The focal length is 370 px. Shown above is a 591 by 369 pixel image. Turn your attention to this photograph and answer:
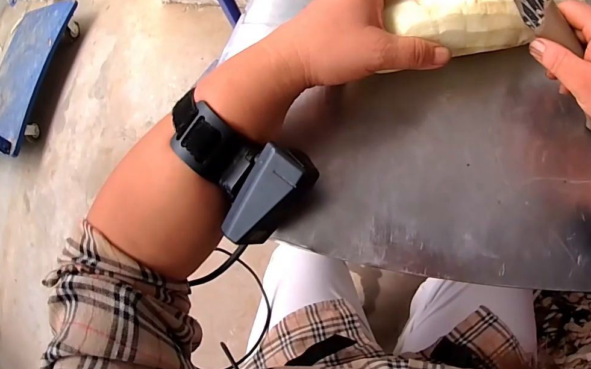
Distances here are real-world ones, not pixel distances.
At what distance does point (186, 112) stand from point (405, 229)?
6.48 inches

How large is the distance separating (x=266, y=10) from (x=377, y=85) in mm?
134

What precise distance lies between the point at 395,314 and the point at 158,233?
0.861 meters

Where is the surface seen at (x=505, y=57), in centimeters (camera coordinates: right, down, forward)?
(18.1, -11.0, 27.0)

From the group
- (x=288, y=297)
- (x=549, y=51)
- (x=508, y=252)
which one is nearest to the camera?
(x=549, y=51)

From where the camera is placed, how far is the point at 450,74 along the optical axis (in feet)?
0.913

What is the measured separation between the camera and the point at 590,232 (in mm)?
213

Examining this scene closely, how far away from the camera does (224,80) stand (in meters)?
0.220

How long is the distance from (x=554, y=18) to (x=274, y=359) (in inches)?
20.31

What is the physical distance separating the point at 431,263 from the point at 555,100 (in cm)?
17.5

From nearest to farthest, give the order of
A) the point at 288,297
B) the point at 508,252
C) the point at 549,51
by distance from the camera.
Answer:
the point at 549,51 < the point at 508,252 < the point at 288,297

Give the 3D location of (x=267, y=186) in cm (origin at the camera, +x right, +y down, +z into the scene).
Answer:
(-1.7, 0.1, 21.9)

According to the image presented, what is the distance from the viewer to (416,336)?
20.24 inches

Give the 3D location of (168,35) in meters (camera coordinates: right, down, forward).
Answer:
(-0.604, -0.611, 1.487)

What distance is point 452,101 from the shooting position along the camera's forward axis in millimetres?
268

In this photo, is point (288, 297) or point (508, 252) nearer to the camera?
point (508, 252)

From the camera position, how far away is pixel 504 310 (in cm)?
44.6

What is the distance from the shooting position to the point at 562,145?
23.5cm

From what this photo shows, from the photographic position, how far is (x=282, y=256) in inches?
25.11

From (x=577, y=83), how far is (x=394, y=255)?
17.1cm

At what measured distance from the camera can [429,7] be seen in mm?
214
